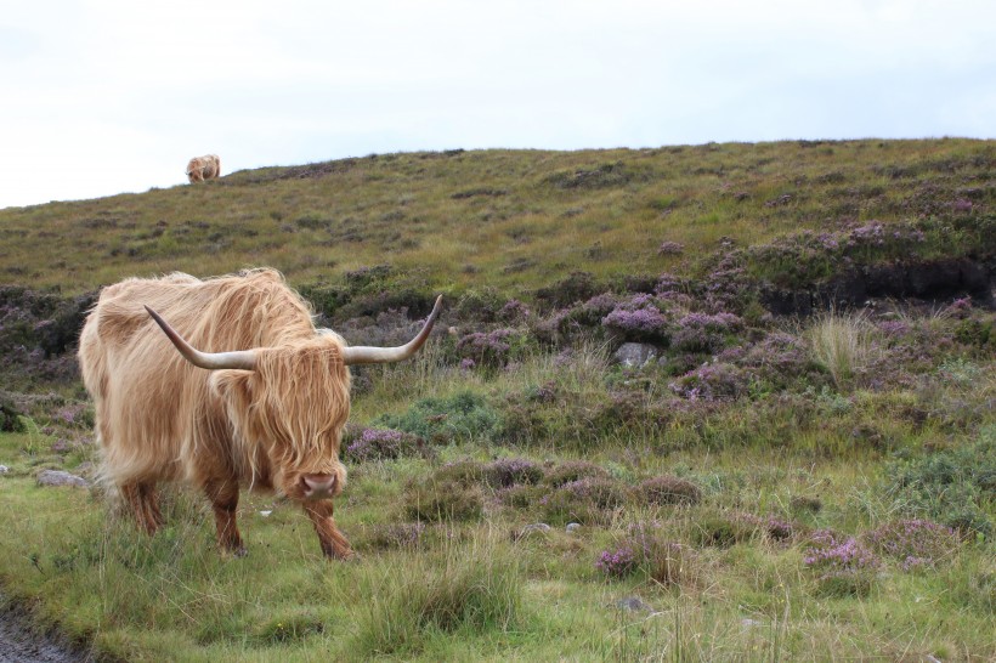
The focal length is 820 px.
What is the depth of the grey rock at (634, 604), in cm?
414.8
